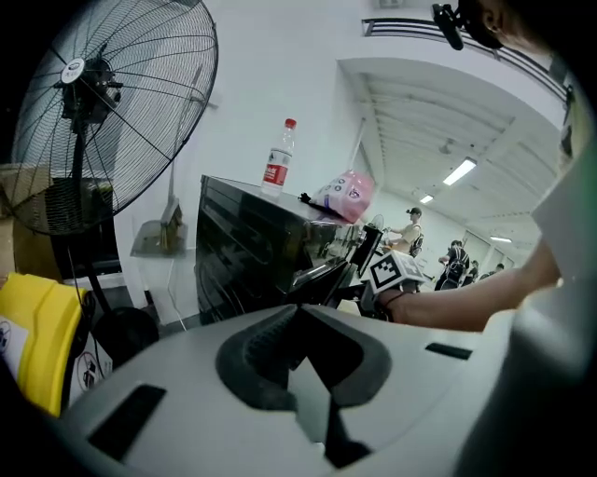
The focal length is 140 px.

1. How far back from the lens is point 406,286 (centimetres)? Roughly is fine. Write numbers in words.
Twenty-one centimetres.
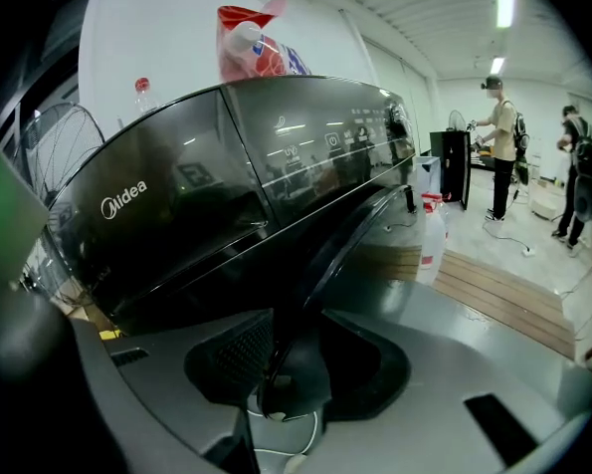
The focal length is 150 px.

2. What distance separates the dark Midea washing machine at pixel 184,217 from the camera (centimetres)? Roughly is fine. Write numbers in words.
Nine centimetres.
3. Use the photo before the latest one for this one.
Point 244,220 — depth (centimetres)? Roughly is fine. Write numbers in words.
Twenty-eight centimetres.
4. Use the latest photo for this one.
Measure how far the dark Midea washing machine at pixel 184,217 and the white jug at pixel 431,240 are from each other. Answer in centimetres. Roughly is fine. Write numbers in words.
Ninety-two centimetres.
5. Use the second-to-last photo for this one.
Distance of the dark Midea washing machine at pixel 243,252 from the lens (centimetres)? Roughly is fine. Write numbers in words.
Thirty centimetres.
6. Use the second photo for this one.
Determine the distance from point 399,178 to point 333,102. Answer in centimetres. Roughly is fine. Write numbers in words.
Nineteen centimetres.
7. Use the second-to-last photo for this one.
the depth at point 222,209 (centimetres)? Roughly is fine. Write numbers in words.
Thirty-four centimetres.
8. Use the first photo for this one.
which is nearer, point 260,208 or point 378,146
Point 260,208.
